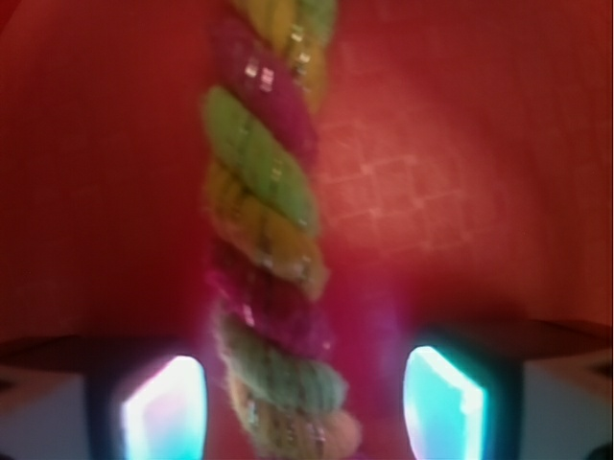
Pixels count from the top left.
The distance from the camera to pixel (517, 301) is 2.5 inches.
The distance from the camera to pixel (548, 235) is 2.4 inches.
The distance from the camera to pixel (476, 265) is 2.4 inches.
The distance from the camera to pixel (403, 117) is 2.3 inches.
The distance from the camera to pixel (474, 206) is 2.4 inches.
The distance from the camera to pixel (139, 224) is 2.4 inches.
